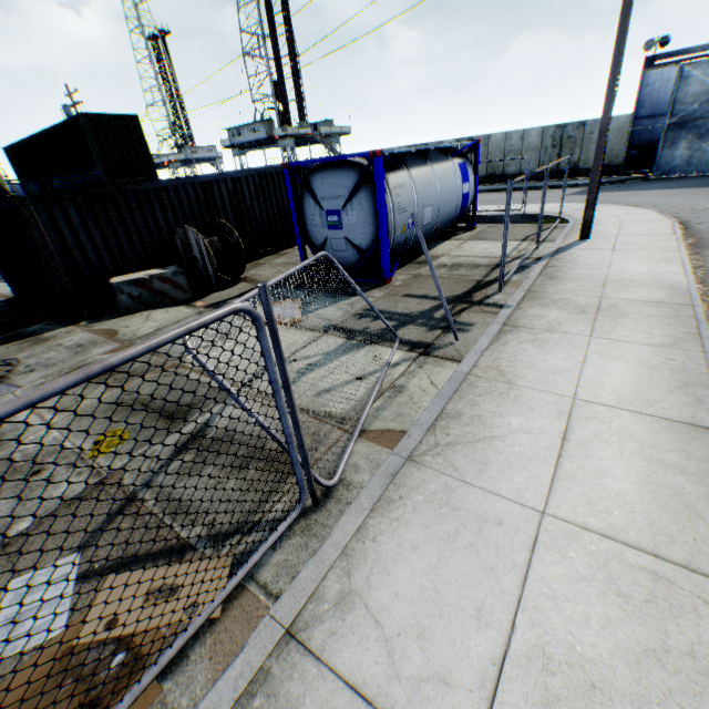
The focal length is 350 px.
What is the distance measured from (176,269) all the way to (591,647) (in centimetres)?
1048

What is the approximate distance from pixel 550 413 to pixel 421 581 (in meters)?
2.55

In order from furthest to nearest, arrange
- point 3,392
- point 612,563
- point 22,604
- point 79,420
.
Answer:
point 3,392 > point 79,420 > point 612,563 > point 22,604

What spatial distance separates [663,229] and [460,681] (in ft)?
44.0

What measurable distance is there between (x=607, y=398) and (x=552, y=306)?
9.76 ft

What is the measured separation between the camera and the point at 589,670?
2.17 metres

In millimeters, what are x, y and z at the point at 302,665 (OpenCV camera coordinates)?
(-342, 2061, 2352)

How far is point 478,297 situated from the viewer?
7637 millimetres

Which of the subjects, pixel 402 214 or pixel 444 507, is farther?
pixel 402 214

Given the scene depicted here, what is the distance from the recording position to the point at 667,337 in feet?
17.7

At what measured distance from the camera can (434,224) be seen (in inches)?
434

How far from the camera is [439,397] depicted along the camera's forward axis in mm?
4727

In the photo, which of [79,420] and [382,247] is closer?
[79,420]

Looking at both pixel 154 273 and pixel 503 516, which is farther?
pixel 154 273

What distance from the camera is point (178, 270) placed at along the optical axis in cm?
958

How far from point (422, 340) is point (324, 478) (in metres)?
3.27

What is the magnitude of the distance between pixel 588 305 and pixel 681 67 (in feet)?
79.3

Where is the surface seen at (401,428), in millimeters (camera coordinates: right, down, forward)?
(568, 888, 4273)

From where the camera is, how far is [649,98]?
20.8m

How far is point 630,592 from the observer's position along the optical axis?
2508mm

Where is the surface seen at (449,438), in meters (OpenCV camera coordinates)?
(1.08, 0.95, 4.04)

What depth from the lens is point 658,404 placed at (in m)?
4.12

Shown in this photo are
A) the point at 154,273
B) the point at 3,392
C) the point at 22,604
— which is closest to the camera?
the point at 22,604
